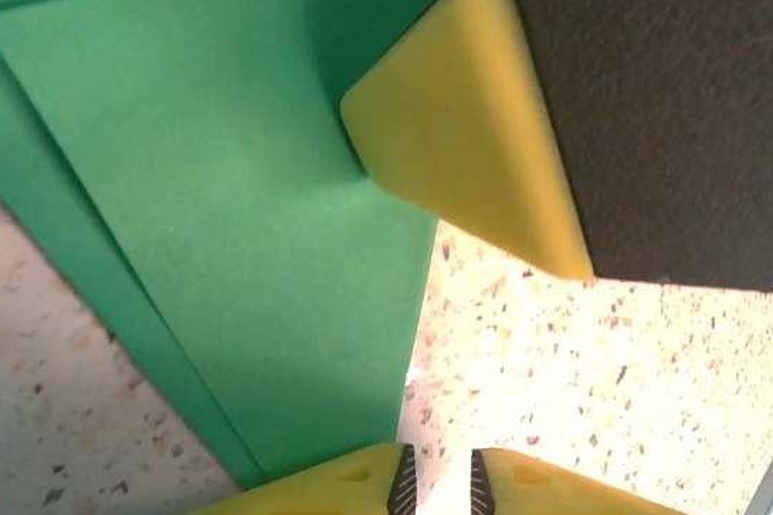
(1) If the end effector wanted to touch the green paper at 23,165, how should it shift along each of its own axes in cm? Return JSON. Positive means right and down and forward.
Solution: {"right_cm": -4.6, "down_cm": -5.6, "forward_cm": -0.9}
